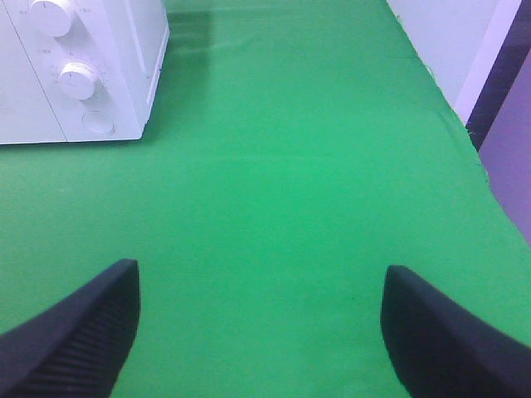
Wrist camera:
finger-to-round button near (52, 16) gap (centimeters): 38.6
